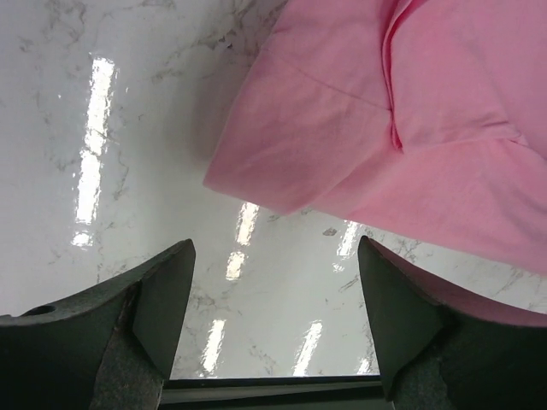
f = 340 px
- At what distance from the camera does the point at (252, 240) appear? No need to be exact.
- Estimated at 23 cm.
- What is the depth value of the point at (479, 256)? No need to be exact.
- I'd estimate 31 cm.
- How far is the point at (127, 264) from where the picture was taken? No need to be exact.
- It's 21 cm away.
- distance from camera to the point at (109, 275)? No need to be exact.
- I'd say 21 cm.
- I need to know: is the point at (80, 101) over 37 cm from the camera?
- No.
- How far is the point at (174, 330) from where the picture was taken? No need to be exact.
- Around 12 cm.
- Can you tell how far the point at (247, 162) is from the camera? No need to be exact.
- It's about 18 cm away.
